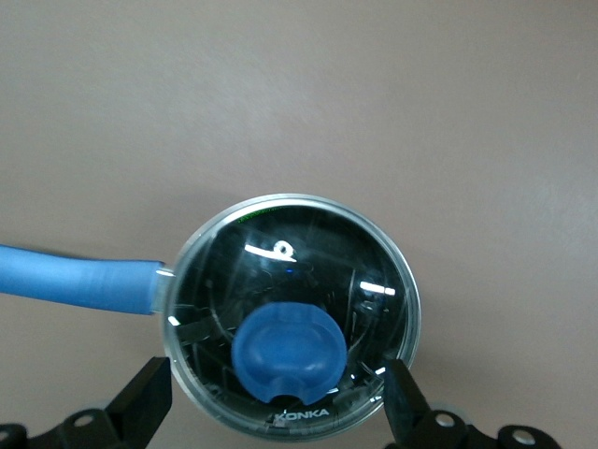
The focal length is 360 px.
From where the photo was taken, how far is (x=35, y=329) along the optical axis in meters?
0.325

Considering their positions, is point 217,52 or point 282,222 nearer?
point 282,222

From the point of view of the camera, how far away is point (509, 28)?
1.031 ft

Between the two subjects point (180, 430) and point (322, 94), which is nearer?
point (322, 94)

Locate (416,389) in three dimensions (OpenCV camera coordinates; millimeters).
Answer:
(39, 55, 122)

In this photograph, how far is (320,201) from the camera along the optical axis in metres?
0.222

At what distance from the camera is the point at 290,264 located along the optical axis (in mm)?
222

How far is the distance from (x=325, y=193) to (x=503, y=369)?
23.9 centimetres

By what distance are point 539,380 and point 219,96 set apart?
398 millimetres

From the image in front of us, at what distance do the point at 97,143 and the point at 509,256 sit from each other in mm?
384

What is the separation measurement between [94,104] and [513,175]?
0.375 meters

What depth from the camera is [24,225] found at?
1.037ft

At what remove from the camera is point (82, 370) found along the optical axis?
0.330 m

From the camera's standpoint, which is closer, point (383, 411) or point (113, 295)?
point (113, 295)

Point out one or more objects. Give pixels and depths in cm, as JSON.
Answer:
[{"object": "blue knob", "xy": [288, 350], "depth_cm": 18.5}]

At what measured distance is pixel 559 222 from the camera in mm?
332

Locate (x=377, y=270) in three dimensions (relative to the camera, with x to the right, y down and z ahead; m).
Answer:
(0.047, 0.026, 0.226)

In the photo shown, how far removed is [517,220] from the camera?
0.330 meters
